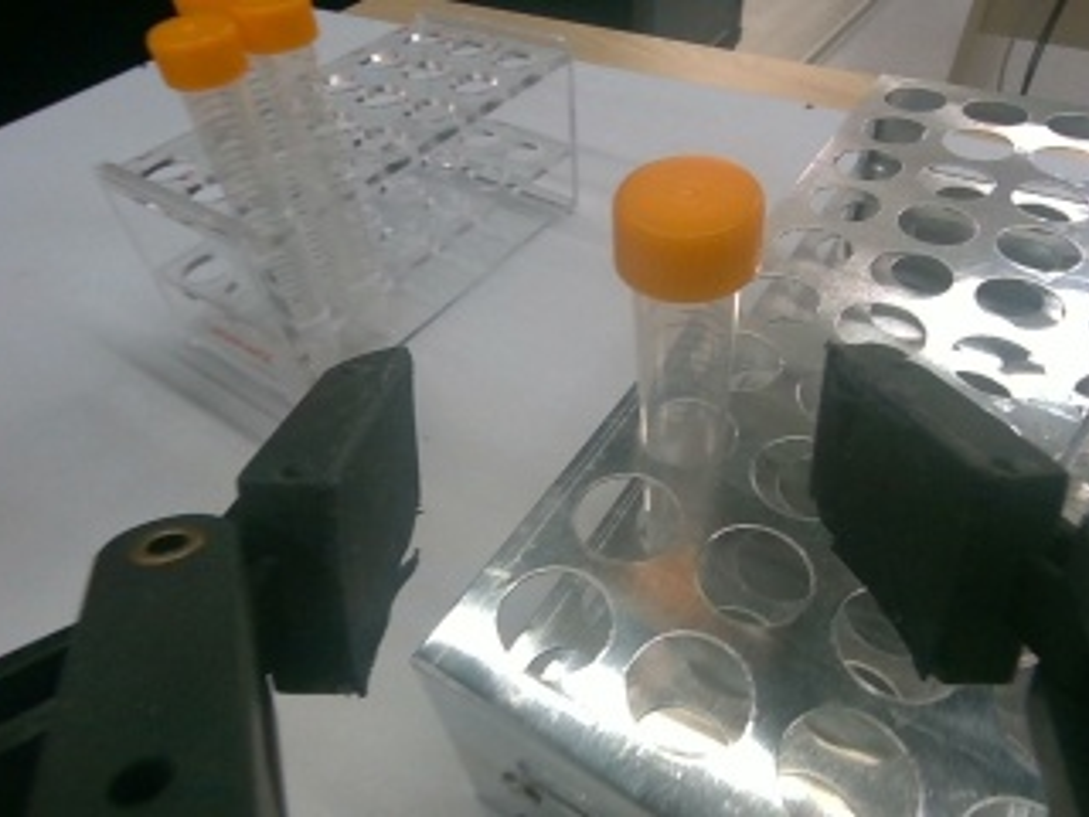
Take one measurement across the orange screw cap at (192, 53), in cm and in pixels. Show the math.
Real span: about 1.8 cm
Endpoints: (161, 64), (235, 39)
Span in the image = sqrt((235 - 161)^2 + (64 - 39)^2) = 78 px
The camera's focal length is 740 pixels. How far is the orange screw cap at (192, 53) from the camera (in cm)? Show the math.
Depth = focal length * real span / span in the image = 740 * 1.8 / 78 = 17.1 cm
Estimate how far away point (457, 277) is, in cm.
28.5
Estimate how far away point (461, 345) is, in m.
0.28
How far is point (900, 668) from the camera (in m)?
0.11
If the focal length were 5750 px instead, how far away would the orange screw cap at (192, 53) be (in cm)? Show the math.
Depth = focal length * real span / span in the image = 5750 * 1.8 / 78 = 132.7 cm
